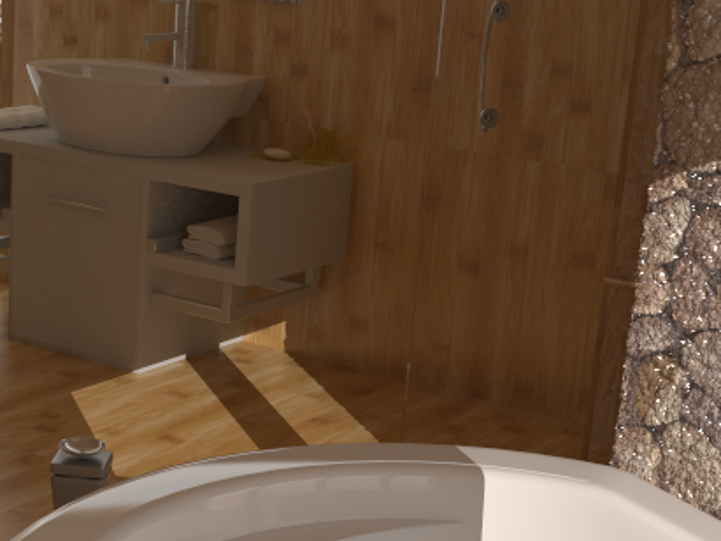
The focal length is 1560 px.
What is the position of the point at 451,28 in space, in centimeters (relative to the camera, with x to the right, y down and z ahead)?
(19, -50, 327)

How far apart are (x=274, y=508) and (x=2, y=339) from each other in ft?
9.89

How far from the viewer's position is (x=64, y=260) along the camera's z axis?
4.25 meters

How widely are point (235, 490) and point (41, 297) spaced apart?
2.93 metres

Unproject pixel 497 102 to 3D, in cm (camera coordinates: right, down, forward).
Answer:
(29, -35, 334)

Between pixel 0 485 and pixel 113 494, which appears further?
pixel 0 485

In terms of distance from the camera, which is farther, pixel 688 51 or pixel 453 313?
pixel 453 313

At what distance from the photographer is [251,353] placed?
4463mm

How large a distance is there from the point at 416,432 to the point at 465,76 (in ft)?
2.58

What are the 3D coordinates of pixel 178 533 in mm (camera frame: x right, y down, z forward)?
(-170, 245, 1437)

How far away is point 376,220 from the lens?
4.31m

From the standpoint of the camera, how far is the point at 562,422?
11.7ft

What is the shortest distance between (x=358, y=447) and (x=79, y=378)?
257 centimetres

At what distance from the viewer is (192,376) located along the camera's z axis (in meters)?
4.20

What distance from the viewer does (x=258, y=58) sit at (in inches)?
174

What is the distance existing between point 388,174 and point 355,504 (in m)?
2.74

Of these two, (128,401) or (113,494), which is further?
(128,401)

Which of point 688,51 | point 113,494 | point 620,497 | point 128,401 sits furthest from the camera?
point 128,401

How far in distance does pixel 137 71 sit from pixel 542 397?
5.38 feet

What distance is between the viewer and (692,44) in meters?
2.52

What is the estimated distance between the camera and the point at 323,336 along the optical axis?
445 cm

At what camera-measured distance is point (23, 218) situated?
4.31 metres

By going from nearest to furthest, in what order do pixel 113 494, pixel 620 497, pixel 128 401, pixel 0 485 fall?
1. pixel 113 494
2. pixel 620 497
3. pixel 0 485
4. pixel 128 401
